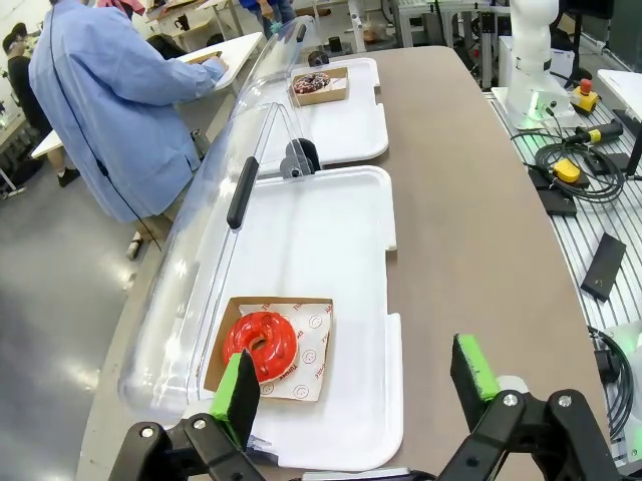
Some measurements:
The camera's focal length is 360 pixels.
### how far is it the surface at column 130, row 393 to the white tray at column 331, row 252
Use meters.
approx 0.330 m

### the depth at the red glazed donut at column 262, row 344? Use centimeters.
The depth is 42.6 cm.

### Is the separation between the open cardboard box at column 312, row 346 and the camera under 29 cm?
Nope.

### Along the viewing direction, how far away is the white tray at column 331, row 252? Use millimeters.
Roughly 522 mm.

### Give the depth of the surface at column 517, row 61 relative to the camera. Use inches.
It's roughly 30.5 in from the lens.

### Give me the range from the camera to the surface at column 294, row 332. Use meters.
It's about 0.430 m away.

